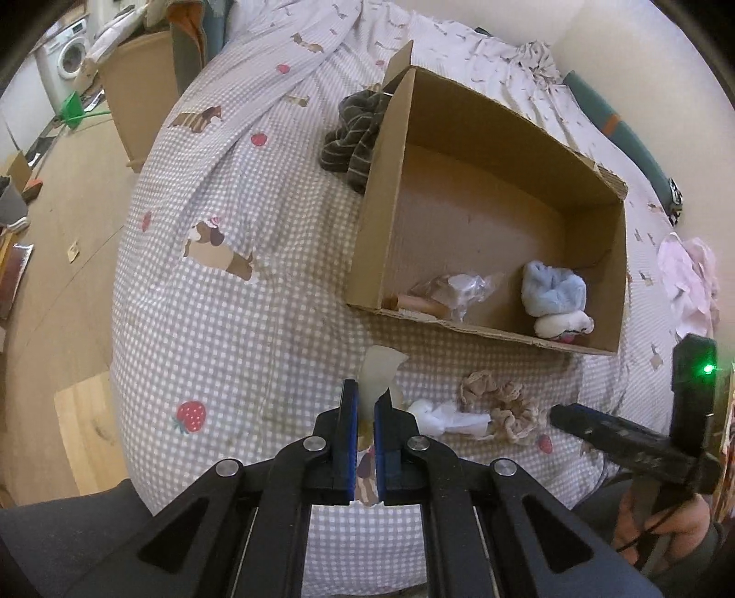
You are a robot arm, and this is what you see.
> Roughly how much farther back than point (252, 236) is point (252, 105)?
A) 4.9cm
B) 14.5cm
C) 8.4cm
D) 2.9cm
A
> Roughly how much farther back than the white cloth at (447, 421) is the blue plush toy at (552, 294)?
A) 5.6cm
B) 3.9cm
B
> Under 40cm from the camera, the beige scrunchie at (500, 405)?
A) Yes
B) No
A
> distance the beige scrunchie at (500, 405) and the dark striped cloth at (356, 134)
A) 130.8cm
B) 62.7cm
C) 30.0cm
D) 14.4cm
C
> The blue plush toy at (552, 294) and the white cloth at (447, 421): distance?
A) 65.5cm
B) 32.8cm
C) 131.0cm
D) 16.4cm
D
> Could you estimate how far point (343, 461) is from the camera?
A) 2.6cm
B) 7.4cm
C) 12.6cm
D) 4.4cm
B
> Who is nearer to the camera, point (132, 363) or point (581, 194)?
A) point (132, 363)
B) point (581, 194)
A
